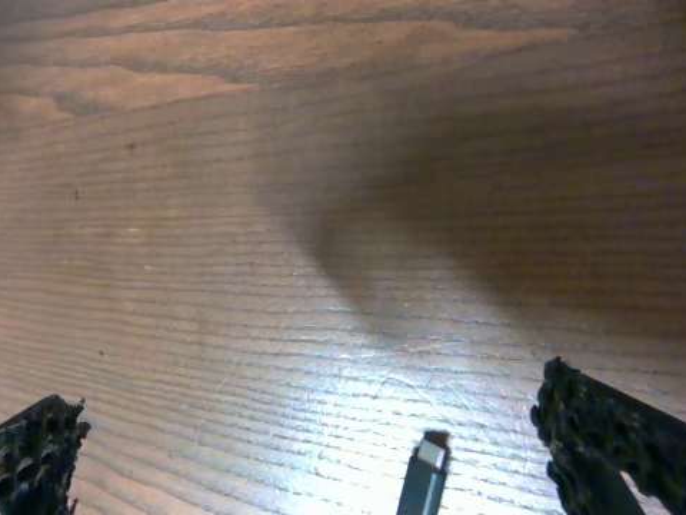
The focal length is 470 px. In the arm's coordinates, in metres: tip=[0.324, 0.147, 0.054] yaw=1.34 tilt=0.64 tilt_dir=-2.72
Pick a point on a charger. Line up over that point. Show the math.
Charger: pixel (422, 472)
Going straight down, the gripper lands at: (369, 374)
Error right in the picture ≈ 0.016 m
Error up in the picture ≈ -0.029 m
Picture right, in the arm's axes = (cos(yaw), sin(yaw)) = (cos(1.34), sin(1.34)) = (0.229, 0.973)
Picture up, in the arm's axes = (-sin(yaw), cos(yaw)) = (-0.973, 0.229)
Move = error right * picture right + error up * picture up = 0.016 * (0.229, 0.973) + (-0.029) * (-0.973, 0.229) = (0.032, 0.009) m
Goal = tip + move = (0.324, 0.147) + (0.032, 0.009) = (0.356, 0.156) m
Length of the move = sqrt(0.032^2 + 0.009^2) = 0.033 m
Already lined up (within 0.02 m)? 0.033 >= 0.02, so no
